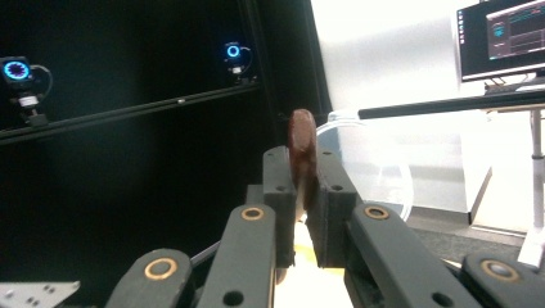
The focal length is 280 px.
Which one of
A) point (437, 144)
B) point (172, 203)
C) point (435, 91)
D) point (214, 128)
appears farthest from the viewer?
point (437, 144)

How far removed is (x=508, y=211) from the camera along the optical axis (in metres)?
1.675

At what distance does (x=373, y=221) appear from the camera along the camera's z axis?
0.068 meters

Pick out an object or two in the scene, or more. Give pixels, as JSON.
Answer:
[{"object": "spoon", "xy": [298, 136]}]

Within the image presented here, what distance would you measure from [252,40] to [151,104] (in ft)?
2.207

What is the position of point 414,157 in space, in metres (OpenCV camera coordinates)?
(0.890, 0.023, 1.738)

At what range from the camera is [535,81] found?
1.271 meters

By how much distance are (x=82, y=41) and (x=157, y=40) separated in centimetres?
28.0

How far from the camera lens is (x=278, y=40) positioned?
5.188 feet

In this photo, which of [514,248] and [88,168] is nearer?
[88,168]

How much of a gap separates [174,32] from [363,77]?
109.3cm

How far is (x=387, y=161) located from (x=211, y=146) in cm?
119.4

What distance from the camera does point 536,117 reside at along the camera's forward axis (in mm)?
1320

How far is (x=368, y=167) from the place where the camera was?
304 millimetres

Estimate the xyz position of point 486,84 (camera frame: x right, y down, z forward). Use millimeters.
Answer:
(1083, -352, 1399)

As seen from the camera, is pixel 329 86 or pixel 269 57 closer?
pixel 269 57

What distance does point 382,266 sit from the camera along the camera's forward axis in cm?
5.5

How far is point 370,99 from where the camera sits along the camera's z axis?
1.715 meters
